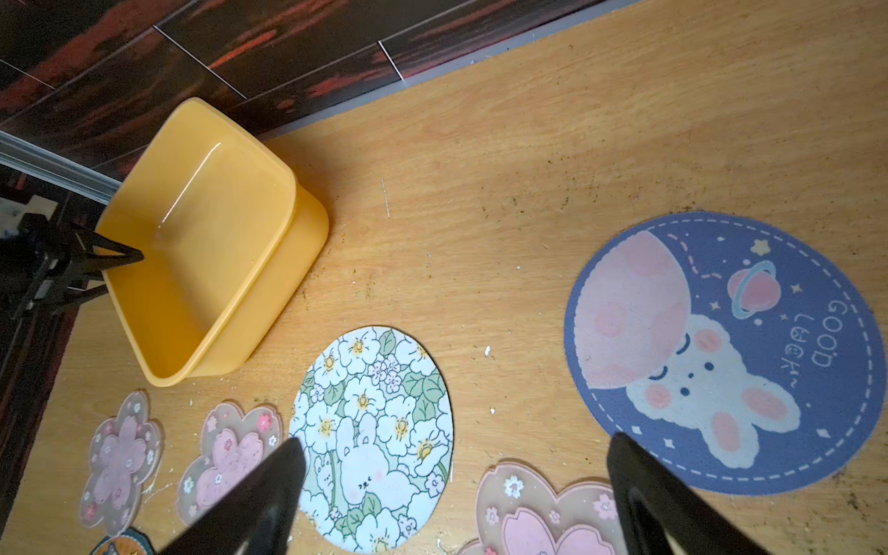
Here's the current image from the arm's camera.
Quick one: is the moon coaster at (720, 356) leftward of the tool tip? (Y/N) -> N.
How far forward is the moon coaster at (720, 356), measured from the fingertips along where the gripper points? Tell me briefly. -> Around 10.5 centimetres forward.
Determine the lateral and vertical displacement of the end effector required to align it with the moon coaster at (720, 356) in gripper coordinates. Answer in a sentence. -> You'd move 18.5 centimetres right and 5.1 centimetres down.
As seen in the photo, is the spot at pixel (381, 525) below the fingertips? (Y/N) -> Y.
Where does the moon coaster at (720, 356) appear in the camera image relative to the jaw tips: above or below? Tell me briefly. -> In the camera image, the moon coaster at (720, 356) is above the jaw tips.
